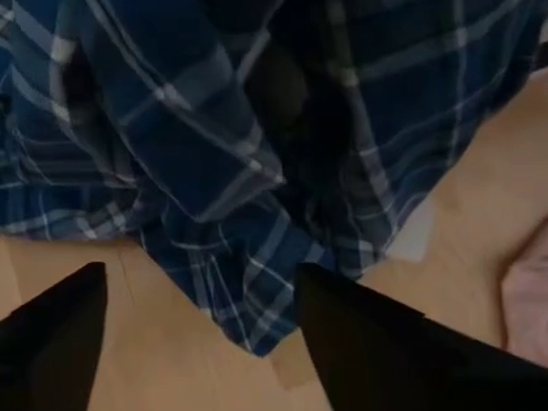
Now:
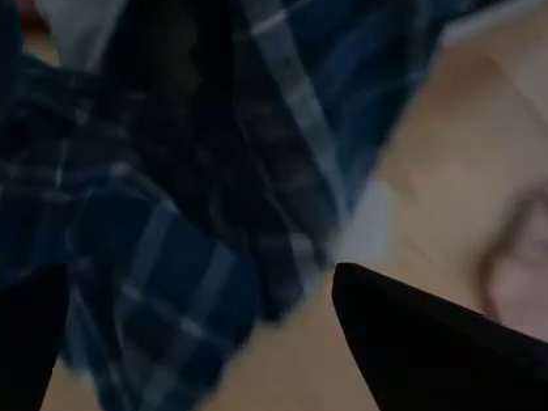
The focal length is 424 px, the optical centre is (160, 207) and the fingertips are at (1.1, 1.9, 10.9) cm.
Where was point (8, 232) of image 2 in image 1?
[173, 218]
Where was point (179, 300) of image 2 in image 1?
[286, 271]
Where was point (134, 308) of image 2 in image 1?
[258, 273]
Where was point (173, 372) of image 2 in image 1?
[277, 312]
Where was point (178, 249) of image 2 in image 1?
[286, 245]
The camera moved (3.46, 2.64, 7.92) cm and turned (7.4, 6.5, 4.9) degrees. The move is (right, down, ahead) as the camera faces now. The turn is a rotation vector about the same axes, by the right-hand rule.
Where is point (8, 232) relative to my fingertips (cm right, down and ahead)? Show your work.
Same point in image 1: (173, 218)
Lens distortion: small
Without the rotation = (173, 218) rotated by (-7.4, -6.5, -4.9) degrees = (128, 274)
Parallax in x = 128 − 8 = 120 px
Pixels from centre = 128 − 160 = -32 px
Depth = (focal length × move right − pixels from centre × move ahead) / parallax = (424 × 3.46 − (-32) × 7.92) / 120 = (1467.04 − (-253.44)) / 120 = 1720.48 / 120 = 14.3 cm
Right of the camera = (x − centre x) × depth / focal length = (8 − 160) × 14.3 / 424 = -5.1 cm
Down from the camera = (y − centre y) × depth / focal length = (232 − 207) × 14.3 / 424 = 0.8 cm
From the fingertips = (right, down, depth) − fingertips = (-5.1, 0.8, 14.3) − (1.1, 1.9, 10.9) = (-6.2, -1.1, 3.4) cm
Between the fingers? no
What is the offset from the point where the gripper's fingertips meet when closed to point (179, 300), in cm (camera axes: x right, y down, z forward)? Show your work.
Same point in image 1: (286, 271)
Lens distortion: small
Without the rotation = (286, 271) rotated by (-7.4, -6.5, -4.9) degrees = (245, 317)
Parallax in x = 245 − 179 = 66 px
Pixels from centre = 245 − 160 = 85 px
Depth = (focal length × move right − pixels from centre × move ahead) / parallax = (424 × 3.46 − 85 × 7.92) / 66 = (1467.04 − 673.2) / 66 = 793.84 / 66 = 12.0 cm
Right of the camera = (x − centre x) × depth / focal length = (179 − 160) × 12.0 / 424 = 0.5 cm
Down from the camera = (y − centre y) × depth / focal length = (300 − 207) × 12.0 / 424 = 2.6 cm
From the fingertips = (right, down, depth) − fingertips = (0.5, 2.6, 12.0) − (1.1, 1.9, 10.9) = (-0.6, 0.7, 1.1) cm
Between the fingers? maybe
